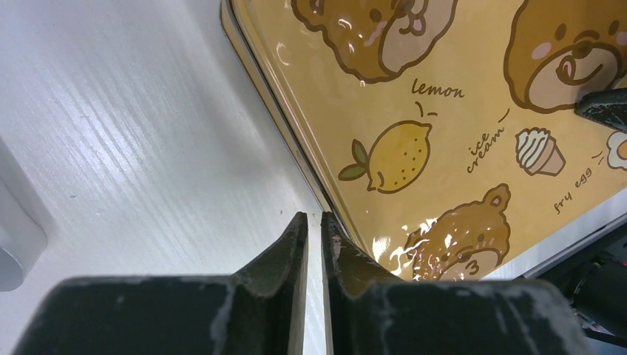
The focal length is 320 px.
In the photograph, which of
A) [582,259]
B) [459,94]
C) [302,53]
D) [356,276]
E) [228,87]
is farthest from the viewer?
[582,259]

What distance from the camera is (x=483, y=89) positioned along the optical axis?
13.0 cm

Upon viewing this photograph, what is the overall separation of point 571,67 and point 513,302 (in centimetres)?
15.5

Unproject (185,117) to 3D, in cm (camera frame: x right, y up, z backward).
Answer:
(-6.2, 2.8, -14.9)

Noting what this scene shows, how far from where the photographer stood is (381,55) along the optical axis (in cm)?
11.1

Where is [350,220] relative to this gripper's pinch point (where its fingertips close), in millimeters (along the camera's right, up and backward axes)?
(15, 1, 17)

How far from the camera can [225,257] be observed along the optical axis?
0.18 meters

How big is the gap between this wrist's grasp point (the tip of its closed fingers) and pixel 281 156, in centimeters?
4.2

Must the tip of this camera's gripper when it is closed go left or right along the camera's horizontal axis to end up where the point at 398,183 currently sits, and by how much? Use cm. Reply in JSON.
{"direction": "right", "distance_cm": 3.6}

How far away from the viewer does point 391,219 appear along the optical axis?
13.9cm

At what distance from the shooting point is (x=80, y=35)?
125 millimetres

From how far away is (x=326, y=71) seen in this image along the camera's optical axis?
0.11 m

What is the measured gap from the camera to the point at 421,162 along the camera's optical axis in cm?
13.4

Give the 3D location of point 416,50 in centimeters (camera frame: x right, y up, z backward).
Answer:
(3.5, 4.6, -11.5)

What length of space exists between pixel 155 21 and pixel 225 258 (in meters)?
0.12

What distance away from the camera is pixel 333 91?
0.361ft

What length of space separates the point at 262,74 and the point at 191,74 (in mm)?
54

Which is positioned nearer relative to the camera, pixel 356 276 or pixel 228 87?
pixel 356 276

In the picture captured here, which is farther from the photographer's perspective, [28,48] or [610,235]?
[610,235]

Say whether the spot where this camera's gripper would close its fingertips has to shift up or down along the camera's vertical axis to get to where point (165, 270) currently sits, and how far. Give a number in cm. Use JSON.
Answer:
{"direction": "down", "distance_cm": 3.1}

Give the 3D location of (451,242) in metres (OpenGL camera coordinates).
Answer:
(0.065, -0.032, -0.157)

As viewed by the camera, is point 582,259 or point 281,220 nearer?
point 281,220

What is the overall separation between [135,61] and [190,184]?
2.37 inches

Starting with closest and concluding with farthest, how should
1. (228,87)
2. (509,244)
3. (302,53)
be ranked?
(302,53), (228,87), (509,244)

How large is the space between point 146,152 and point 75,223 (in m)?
0.05

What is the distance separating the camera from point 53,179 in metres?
0.14

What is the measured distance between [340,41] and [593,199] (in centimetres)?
17.4
